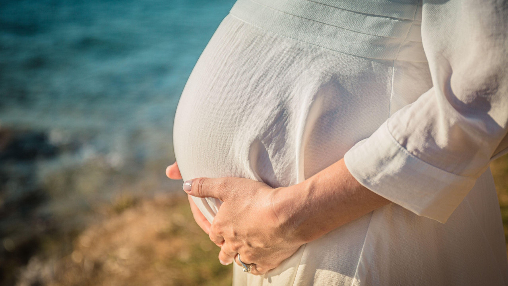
| estimated depth of the sleeve cuff located at column 406, row 177 | 501 mm |
| point column 456, row 18 depth | 496 mm |
| the sleeve cuff located at column 406, row 177–point column 456, row 18 distance | 193 mm |
| point column 320, row 136 depth from viewpoint | 570 mm |
| camera depth of point column 357, row 154 | 519 mm |
| point column 365, row 124 distance from viewpoint | 561 mm |
| 3D distance between point column 320, row 136 and point column 365, row 124 | 60 mm |
